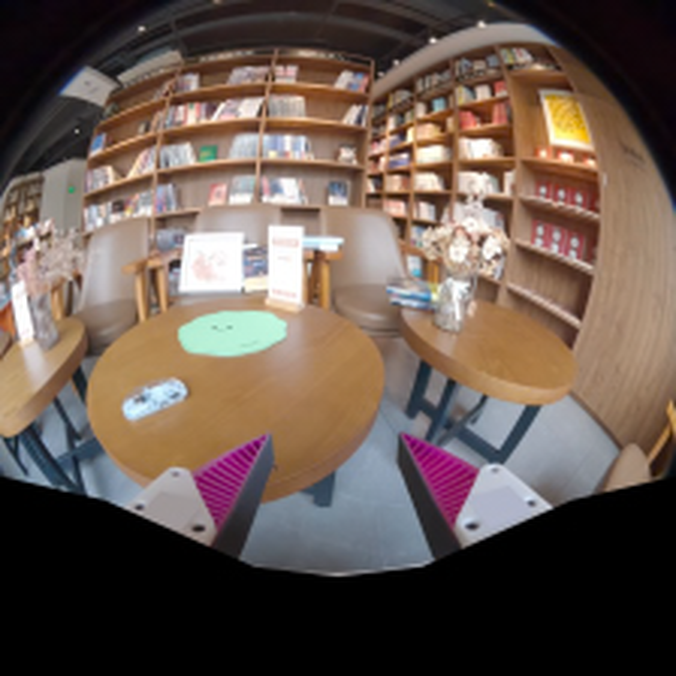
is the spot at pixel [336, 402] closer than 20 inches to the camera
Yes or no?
yes
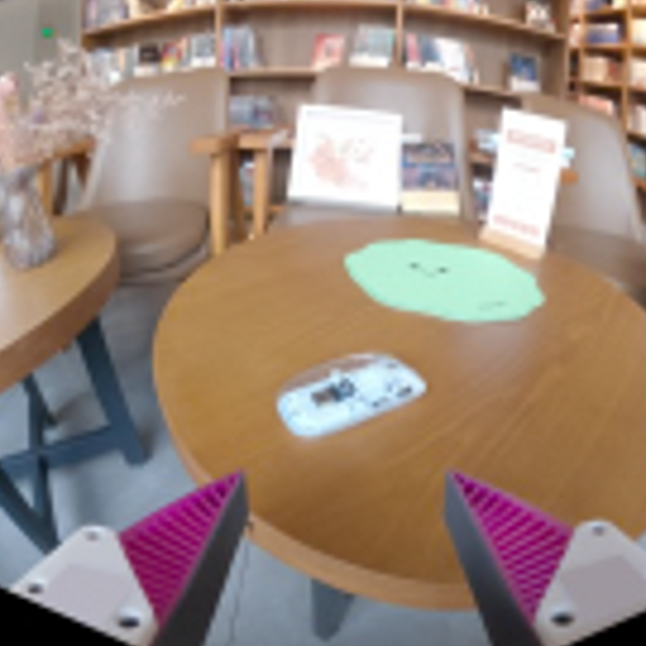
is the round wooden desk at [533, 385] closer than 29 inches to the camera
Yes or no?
yes
